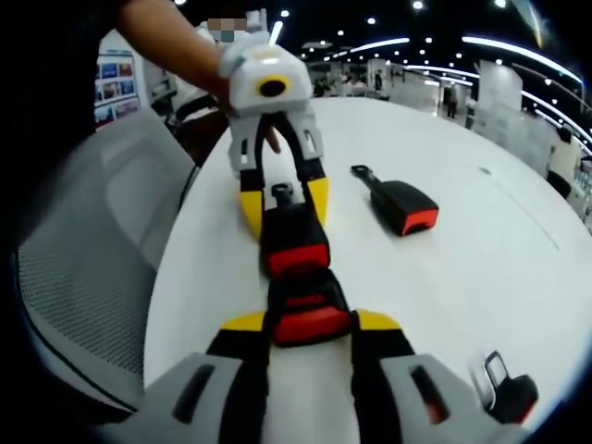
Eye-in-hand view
Q1. checking depth order, the spot at 209,205 or the spot at 413,254 nearer the camera? Answer in a sentence.
A1. The nearer to the camera, of the spot at 209,205 and the spot at 413,254, is the spot at 413,254.

Q2. The spot at 230,249 is how far from the camera? I need it in inches. Answer in a sentence.
A2. Looking through the camera, the spot at 230,249 is about 7.2 inches away.

Q3. How much farther into the scene does the spot at 394,159 lie than the spot at 200,339? I need it in inches. Answer in a sentence.
A3. How much farther the spot at 394,159 is than the spot at 200,339 from the camera: 7.8 inches.

Q4. Tell me the distance between the camera and the spot at 428,249. I need it in inches. Answer in a sentence.
A4. The z-distance from the camera to the spot at 428,249 is 6.3 inches.

